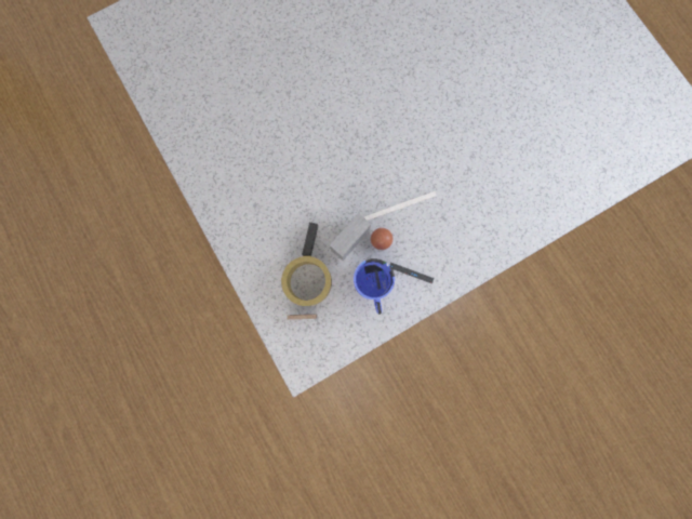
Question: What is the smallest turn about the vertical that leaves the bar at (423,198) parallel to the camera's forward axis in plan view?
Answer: 72°

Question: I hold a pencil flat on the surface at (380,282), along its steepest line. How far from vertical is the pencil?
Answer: 90°

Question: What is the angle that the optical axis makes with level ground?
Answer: 83°

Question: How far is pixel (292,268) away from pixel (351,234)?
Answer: 14 centimeters

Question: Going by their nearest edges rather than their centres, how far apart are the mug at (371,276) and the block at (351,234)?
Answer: 3 centimeters

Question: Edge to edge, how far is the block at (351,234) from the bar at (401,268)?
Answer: 8 centimeters

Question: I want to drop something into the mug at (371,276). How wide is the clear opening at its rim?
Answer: 7 centimeters

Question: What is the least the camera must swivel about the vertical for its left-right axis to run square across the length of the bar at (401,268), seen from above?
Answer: 67°

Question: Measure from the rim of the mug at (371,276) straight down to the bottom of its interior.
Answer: 7 centimeters

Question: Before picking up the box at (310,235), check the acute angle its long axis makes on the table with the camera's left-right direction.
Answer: 77°

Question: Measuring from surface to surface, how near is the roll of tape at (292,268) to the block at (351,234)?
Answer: 3 centimeters

